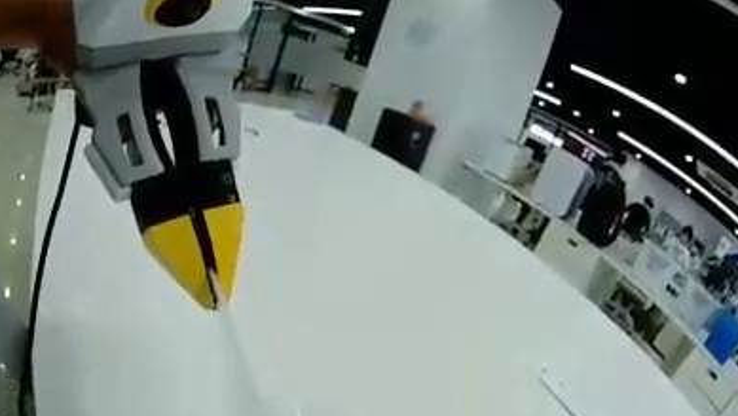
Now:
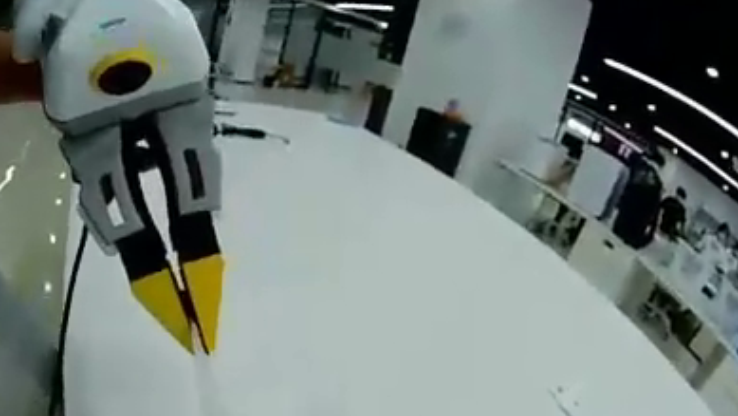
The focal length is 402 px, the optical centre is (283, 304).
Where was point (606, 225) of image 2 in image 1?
[570, 224]
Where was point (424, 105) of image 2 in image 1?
[389, 106]
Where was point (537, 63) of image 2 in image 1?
[504, 68]
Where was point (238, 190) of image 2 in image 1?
hidden
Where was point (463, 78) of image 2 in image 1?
[430, 81]
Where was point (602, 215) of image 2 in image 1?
[566, 215]
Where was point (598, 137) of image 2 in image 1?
[560, 142]
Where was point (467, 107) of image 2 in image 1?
[432, 109]
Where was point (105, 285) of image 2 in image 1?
[77, 263]
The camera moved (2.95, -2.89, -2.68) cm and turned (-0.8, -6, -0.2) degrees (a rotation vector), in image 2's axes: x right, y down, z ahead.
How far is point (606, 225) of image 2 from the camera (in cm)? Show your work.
Match in image 1: (570, 224)
Lens distortion: too large to triangulate
Estimated depth ≈ 172.4 cm
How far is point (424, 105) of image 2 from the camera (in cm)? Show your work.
Match in image 1: (389, 106)
Lens distortion: too large to triangulate
Estimated depth ≈ 254.9 cm
